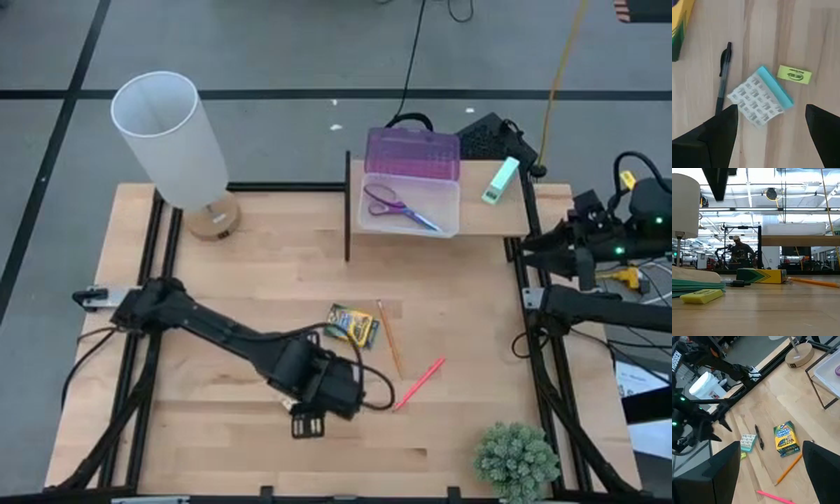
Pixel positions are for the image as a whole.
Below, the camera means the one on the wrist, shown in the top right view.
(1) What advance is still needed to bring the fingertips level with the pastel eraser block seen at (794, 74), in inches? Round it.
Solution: 5 inches.
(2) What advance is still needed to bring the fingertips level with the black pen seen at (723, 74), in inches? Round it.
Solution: 5 inches.
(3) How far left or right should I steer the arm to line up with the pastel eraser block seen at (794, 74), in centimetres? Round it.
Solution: Right 4 centimetres.
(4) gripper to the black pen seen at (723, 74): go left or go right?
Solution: Left.
